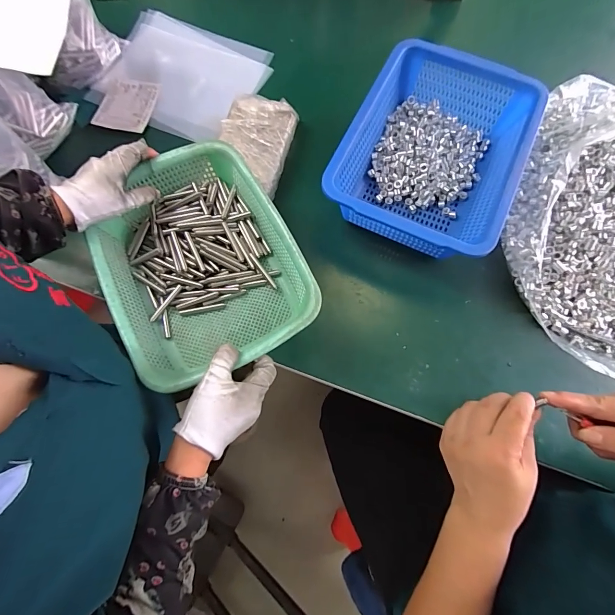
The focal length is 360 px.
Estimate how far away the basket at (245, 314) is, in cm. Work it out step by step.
Endpoints: (144, 162), (245, 364)
Physical span ≈ 28.4 cm
Apparent span = sqrt((245 - 144)^2 + (364 - 162)^2) = 226 px
Distance from the camera = focal length * physical span / apparent span = 360 * 28.4 / 226 = 45.2 cm
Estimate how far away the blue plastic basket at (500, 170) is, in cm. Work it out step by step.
Endpoints: (467, 53), (398, 242)
Physical span ≈ 29.8 cm
Apparent span = sqrt((467 - 398)^2 + (242 - 53)^2) = 201 px
Distance from the camera = focal length * physical span / apparent span = 360 * 29.8 / 201 = 53.4 cm
